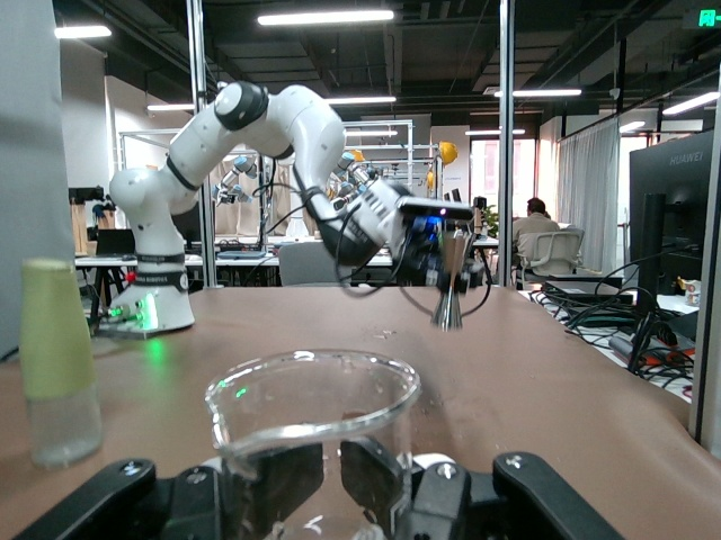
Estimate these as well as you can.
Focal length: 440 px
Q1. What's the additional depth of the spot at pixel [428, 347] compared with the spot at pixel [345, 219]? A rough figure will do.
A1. It's 24 cm farther away.

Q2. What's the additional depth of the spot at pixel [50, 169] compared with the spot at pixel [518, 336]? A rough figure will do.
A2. It's 70 cm farther away.

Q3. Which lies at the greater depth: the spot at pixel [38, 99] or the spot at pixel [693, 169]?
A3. My answer is the spot at pixel [38, 99].

